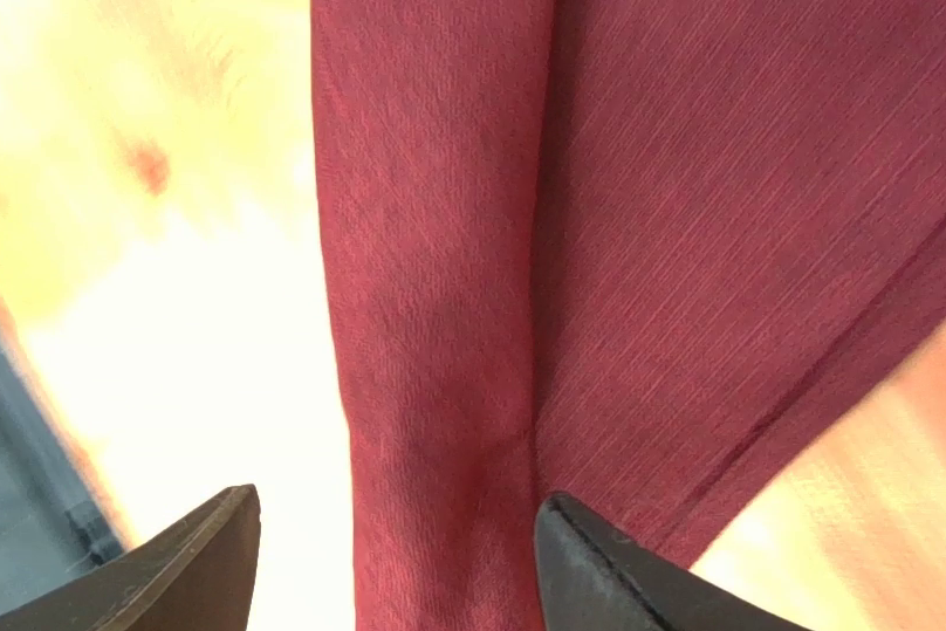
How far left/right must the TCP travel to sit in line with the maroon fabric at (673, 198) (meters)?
To line the gripper up with the maroon fabric at (673, 198), it needs to move 0.063 m right.
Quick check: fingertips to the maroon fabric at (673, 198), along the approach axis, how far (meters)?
The maroon fabric at (673, 198) lies ahead of the gripper tips, along the gripper axis, by 0.063 m.
